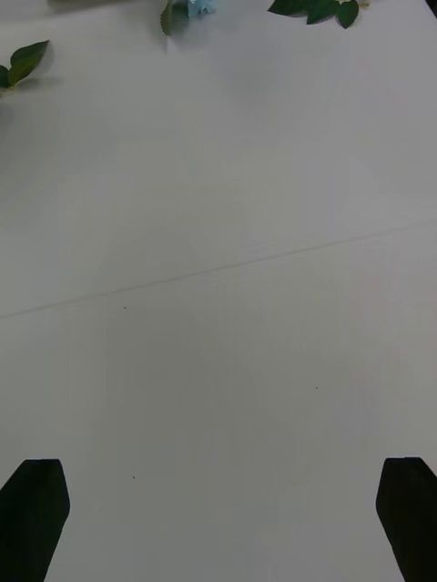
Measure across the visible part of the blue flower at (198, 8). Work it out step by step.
Physical size ~ 3.9 cm
Endpoints: (188, 8), (214, 8)
Size in the image = 214 - 188 = 26 px
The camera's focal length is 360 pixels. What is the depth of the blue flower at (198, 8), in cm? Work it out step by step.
Distance = focal length * physical size / size in the image = 360 * 3.9 / 26 = 54.0 cm
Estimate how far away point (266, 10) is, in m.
0.517
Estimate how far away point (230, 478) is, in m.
0.313
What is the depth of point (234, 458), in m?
0.319
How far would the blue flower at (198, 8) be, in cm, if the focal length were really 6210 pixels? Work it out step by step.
Distance = focal length * physical size / size in the image = 6210 * 3.9 / 26 = 931.5 cm
